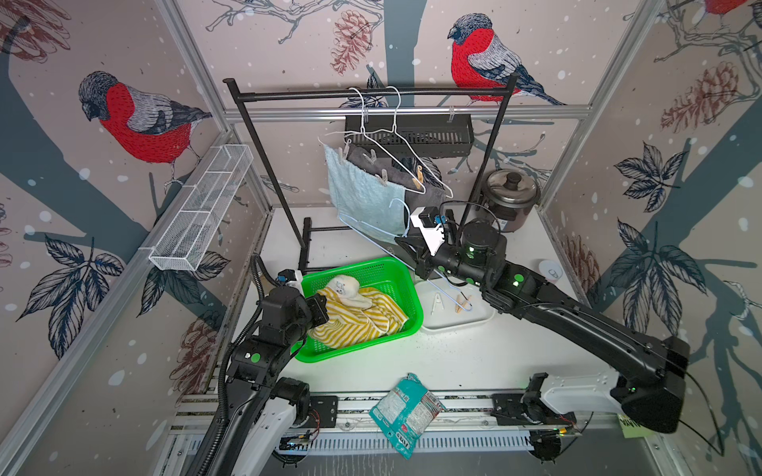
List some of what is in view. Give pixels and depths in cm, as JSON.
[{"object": "teal snack packet", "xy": [409, 411], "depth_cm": 71.6}, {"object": "beige clothespin grey towel", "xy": [372, 160], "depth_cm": 81.8}, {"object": "pink cup", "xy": [552, 271], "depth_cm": 95.7}, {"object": "white wire mesh shelf", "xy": [193, 225], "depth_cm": 75.5}, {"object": "orange clothespin on grey towel", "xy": [419, 171], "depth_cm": 74.4}]
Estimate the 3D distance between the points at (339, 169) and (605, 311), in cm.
94.7
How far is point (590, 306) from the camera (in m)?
0.986
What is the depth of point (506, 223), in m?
1.051
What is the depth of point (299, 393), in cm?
65.3
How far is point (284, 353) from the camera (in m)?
0.517
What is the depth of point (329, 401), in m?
0.763
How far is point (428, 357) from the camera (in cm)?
84.7
